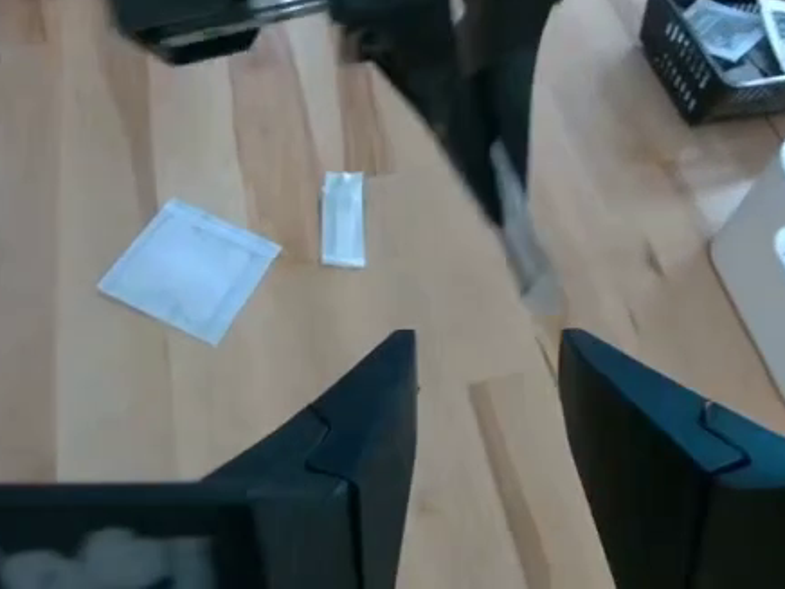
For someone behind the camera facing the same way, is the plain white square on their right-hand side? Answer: no
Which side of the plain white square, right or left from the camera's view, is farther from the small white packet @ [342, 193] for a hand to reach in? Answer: left
